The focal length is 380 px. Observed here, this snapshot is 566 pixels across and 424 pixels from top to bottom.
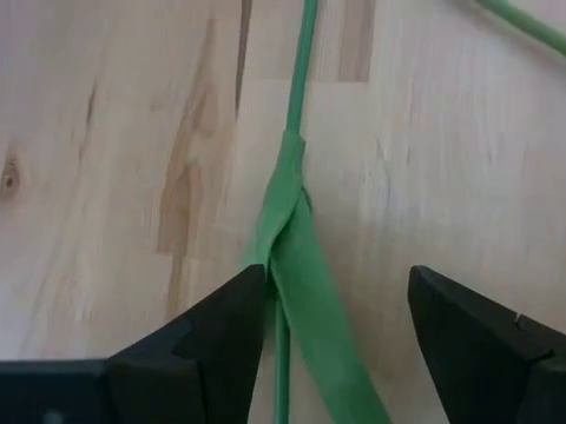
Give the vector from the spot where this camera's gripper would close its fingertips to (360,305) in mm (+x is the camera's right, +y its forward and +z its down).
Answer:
(8, 9, 9)

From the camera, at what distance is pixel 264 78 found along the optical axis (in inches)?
5.33

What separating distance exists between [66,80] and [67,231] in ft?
0.187

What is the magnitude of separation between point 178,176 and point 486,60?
111 millimetres

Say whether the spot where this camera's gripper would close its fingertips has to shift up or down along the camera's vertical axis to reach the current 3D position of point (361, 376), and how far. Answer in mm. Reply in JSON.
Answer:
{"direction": "down", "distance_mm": 29}

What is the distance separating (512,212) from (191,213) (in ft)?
0.342

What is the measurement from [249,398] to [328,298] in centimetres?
3.9

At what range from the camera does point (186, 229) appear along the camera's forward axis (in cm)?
13.2

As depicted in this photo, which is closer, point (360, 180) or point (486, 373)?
point (486, 373)

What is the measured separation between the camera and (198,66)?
0.459 feet

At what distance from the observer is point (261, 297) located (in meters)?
0.094

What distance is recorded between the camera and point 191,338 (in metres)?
0.065

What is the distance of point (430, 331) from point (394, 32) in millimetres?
100

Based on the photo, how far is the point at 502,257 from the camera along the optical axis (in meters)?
0.113

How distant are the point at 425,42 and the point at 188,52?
8.4 cm

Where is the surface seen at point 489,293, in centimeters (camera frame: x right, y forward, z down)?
(6.3, 11.2, 2.5)

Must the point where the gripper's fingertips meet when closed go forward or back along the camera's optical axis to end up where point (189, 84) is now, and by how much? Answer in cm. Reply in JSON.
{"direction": "forward", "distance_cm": 3.1}

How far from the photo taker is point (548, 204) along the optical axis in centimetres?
11.3

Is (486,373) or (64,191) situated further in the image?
(64,191)

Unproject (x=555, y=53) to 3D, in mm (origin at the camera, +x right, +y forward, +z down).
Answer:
(89, 119, -52)

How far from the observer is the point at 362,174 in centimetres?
12.5

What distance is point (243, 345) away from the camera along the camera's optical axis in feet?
0.260

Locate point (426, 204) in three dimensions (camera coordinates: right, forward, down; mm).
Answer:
(46, 120, -2)

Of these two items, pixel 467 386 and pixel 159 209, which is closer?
pixel 467 386

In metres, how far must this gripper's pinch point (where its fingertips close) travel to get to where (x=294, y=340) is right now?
0.025
